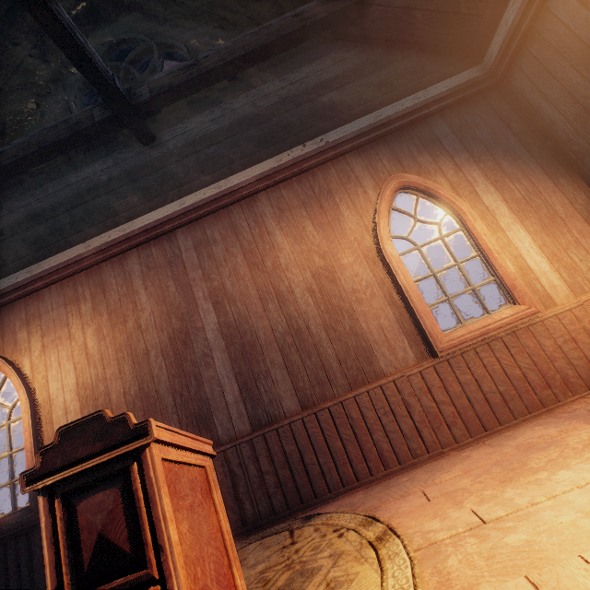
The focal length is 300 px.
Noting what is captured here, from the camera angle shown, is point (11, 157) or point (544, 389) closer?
point (544, 389)

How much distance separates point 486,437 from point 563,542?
1697 millimetres

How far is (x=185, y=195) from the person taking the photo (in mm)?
4375

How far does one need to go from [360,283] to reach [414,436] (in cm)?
174

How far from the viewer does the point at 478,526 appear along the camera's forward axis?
1702 mm

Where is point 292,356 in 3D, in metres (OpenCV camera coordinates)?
(-0.03, 0.72, 3.48)

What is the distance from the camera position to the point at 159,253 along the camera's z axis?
4.14 metres

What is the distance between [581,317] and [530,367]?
0.77 metres

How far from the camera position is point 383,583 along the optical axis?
1556mm

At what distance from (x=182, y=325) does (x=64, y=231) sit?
2605mm

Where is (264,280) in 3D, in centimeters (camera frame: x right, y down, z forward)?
(-40, -18, 379)

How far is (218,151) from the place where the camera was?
4.50 metres

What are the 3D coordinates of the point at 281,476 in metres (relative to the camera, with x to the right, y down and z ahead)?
(-0.14, 1.92, 3.13)

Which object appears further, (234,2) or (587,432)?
(234,2)

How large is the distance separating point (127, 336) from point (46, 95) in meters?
5.11

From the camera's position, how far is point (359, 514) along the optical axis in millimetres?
2391

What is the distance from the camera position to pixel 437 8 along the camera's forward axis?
3887mm

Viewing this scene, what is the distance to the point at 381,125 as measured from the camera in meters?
4.05

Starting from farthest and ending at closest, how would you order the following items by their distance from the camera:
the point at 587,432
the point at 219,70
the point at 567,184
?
the point at 219,70 → the point at 567,184 → the point at 587,432

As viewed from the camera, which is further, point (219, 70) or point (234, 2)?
point (234, 2)

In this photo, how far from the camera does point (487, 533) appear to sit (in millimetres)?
1624

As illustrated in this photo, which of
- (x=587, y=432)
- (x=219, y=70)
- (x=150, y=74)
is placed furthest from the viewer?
(x=150, y=74)

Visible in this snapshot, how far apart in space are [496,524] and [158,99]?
228 inches
